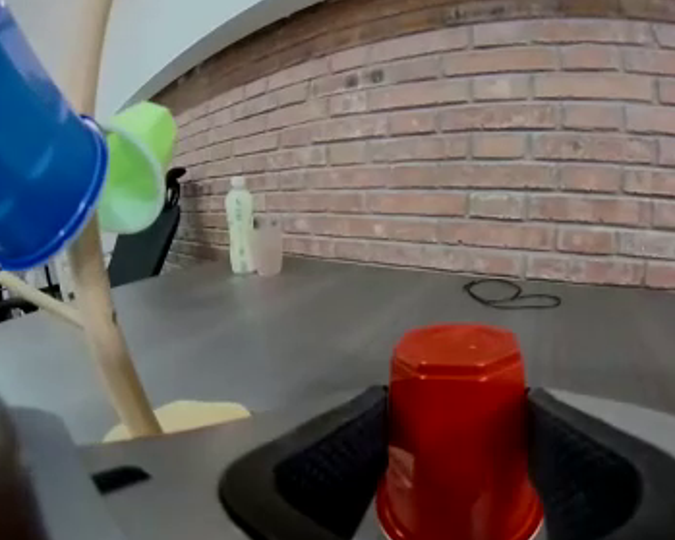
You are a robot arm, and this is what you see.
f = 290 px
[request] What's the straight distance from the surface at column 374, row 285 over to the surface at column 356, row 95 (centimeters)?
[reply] Around 45 cm, point to point.
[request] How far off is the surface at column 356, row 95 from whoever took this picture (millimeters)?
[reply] Depth: 645 mm.
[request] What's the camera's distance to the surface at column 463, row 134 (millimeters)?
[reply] It's about 507 mm away.
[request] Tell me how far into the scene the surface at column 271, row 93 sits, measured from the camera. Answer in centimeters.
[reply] I'd say 83 cm.
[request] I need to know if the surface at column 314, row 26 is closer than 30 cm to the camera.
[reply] no
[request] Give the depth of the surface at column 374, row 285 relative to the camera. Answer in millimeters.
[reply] 570 mm, roughly.
